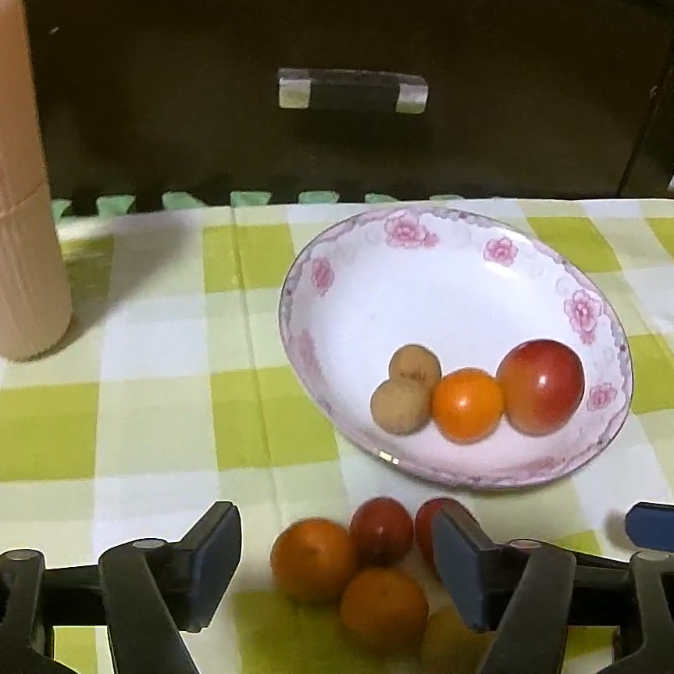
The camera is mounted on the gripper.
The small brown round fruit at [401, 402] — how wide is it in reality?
2.6 cm

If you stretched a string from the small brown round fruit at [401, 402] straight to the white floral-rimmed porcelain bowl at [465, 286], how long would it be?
11.4 cm

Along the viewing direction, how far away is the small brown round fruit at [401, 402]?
25.0 cm

